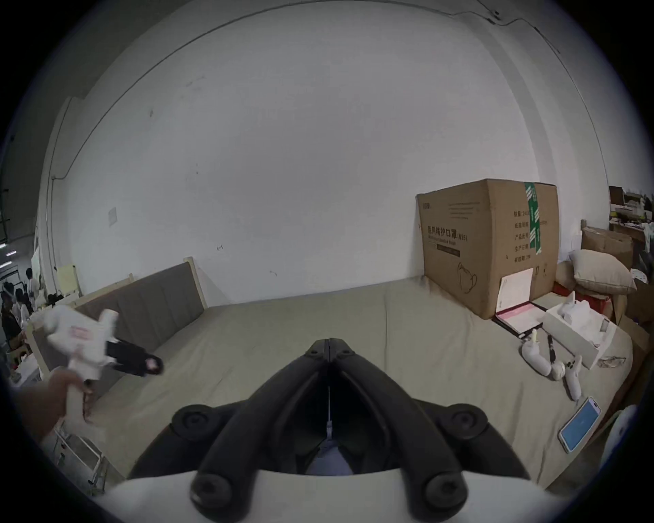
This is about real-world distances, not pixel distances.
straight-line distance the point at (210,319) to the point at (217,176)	89.0 cm.
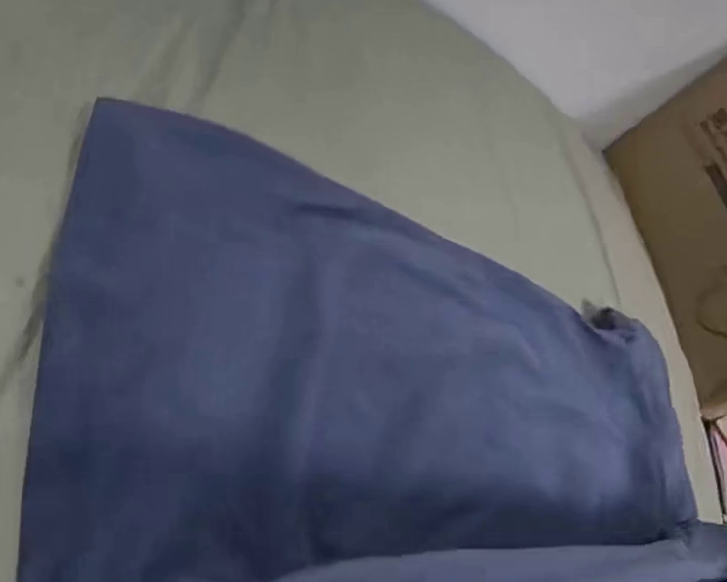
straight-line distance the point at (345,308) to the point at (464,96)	42.6 cm.
